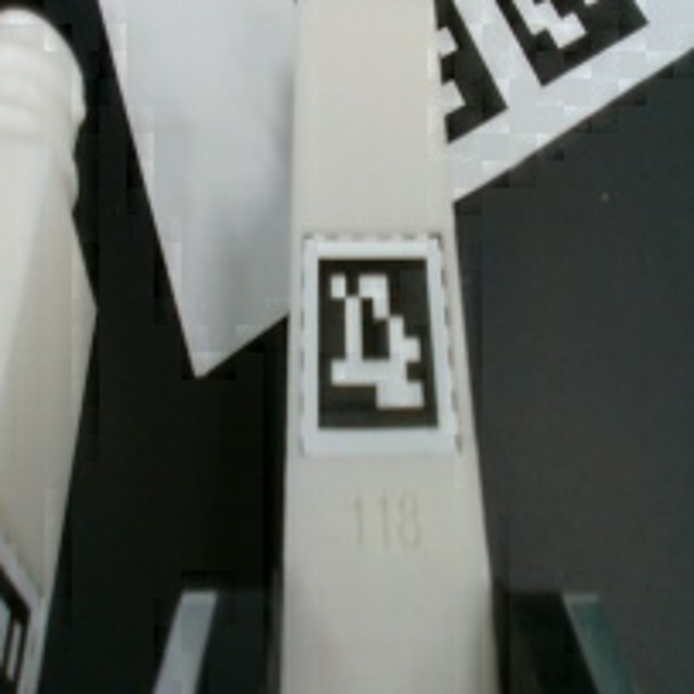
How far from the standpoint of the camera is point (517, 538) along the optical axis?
0.383ft

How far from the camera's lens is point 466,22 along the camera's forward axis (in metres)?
0.170

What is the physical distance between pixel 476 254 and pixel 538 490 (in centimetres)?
3.9

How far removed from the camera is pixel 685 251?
0.490 ft

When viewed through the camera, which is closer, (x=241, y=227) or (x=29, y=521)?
(x=29, y=521)

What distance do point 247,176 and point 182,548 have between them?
5.8 cm

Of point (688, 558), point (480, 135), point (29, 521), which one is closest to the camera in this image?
point (29, 521)

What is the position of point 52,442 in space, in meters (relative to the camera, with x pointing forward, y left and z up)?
(0.102, 0.055, -0.010)

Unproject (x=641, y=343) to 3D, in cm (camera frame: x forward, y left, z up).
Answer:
(13.8, -7.5, 0.0)

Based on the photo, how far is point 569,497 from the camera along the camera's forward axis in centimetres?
12.1

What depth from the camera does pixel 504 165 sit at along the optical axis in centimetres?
15.2

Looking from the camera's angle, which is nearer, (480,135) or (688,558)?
(688,558)

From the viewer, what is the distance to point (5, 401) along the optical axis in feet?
0.276

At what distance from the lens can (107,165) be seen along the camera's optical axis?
0.138 meters

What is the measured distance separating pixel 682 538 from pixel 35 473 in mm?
133

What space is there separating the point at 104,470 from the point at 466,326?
0.084 metres

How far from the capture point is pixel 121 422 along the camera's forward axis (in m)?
0.116

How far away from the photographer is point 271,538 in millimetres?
111

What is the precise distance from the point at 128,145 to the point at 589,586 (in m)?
0.126

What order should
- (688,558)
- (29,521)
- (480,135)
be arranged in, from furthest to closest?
(480,135)
(688,558)
(29,521)

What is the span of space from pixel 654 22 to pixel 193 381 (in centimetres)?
16.3

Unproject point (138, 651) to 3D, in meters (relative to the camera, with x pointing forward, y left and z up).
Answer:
(0.102, 0.039, -0.032)
